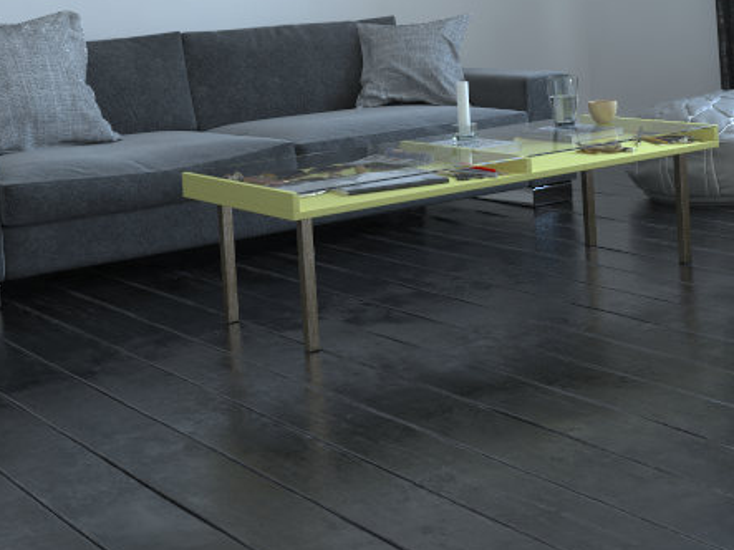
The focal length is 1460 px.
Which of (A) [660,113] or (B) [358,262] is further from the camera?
(A) [660,113]

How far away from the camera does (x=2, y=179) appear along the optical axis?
14.3 feet

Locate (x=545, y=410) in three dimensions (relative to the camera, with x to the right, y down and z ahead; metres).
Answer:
(0.36, 0.27, 3.02)

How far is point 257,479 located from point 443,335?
995mm

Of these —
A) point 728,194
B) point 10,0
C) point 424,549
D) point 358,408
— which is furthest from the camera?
point 10,0

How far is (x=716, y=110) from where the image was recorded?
5.08 m

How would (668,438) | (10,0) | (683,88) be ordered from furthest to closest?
1. (683,88)
2. (10,0)
3. (668,438)

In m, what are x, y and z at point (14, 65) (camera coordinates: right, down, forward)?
(-1.14, -0.68, 4.77)

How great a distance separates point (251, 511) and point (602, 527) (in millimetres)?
608

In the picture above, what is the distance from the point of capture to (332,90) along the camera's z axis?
5.64m

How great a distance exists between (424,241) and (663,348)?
5.25 feet

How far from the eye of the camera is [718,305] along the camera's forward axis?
375 centimetres

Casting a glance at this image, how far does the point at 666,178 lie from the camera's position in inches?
202

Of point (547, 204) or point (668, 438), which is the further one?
point (547, 204)

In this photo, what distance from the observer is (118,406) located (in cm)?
331

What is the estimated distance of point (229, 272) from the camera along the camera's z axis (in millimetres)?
3949

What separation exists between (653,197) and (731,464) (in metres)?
2.75

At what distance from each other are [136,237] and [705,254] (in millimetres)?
1714

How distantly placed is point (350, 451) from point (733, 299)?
137 cm

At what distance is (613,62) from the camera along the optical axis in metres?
6.72

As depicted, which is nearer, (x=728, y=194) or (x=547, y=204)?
(x=728, y=194)

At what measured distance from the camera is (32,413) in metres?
3.32

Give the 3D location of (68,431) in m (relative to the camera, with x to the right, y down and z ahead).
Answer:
(-0.61, 0.31, 3.17)
